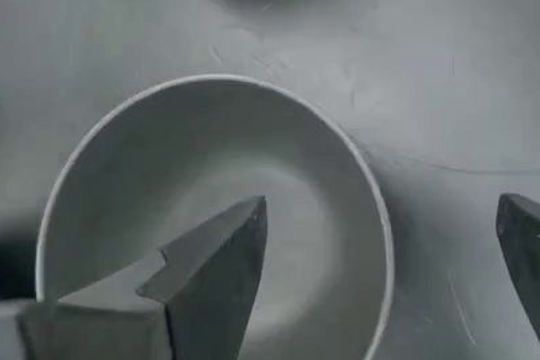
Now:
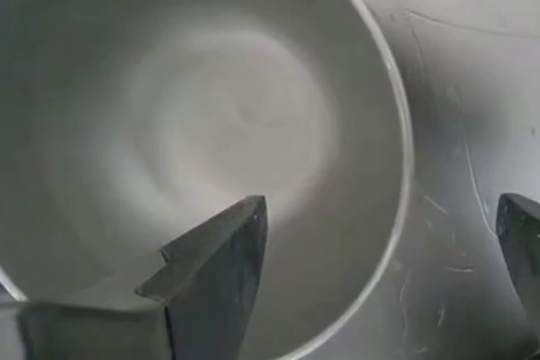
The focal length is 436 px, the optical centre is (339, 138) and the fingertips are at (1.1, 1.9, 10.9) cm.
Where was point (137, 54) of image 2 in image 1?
[183, 185]
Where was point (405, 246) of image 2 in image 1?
[392, 342]
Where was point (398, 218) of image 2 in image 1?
[383, 308]
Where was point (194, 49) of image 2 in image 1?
[226, 182]
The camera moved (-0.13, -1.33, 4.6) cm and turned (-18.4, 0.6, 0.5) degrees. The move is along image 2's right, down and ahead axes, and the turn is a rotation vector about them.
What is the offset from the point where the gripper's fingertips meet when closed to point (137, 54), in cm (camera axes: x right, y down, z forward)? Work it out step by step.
Match in image 1: (183, 185)
Lens distortion: small
With the camera's turn undone = (183, 185) rotated by (18.4, -0.6, -0.5) degrees = (175, 45)
Disparity in x = 175 - 137 = 38 px
Pixels from centre = 175 - 339 = -164 px
Depth = (focal length · move right - pixels from centre · move ahead) / disparity = (436 · (-0.13) - (-164) · 4.6) / 38 = (-56.68 - (-754.4)) / 38 = 697.72 / 38 = 18.4 cm
Right of the camera = (x - centre x) · depth / focal length = (137 - 339) · 18.4 / 436 = -8.5 cm
Down from the camera = (y - centre y) · depth / focal length = (54 - 138) · 18.4 / 436 = -3.5 cm
From the fingertips = (right, down, depth) - fingertips = (-8.5, -3.5, 18.4) - (1.1, 1.9, 10.9) = (-9.6, -5.4, 7.5) cm
Between the fingers? no
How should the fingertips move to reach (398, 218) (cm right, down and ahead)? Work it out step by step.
Match in image 1: (383, 308)
Lens distortion: small
With the camera's turn undone = (383, 308) rotated by (18.4, -0.6, -0.5) degrees = (376, 160)
Disparity in y = 160 - 218 = -58 px
Pixels from centre = 160 - 138 = 22 px
Depth = (focal length · move down - pixels from centre · move ahead) / disparity = (436 · (-1.33) - 22 · 4.6) / (-58) = (-579.88 - 101.2) / (-58) = -681.08 / (-58) = 11.7 cm
Right of the camera = (x - centre x) · depth / focal length = (398 - 339) · 11.7 / 436 = 1.6 cm
Down from the camera = (y - centre y) · depth / focal length = (218 - 138) · 11.7 / 436 = 2.1 cm
From the fingertips = (right, down, depth) - fingertips = (1.6, 2.1, 11.7) - (1.1, 1.9, 10.9) = (0.5, 0.2, 0.8) cm
Between the fingers? maybe
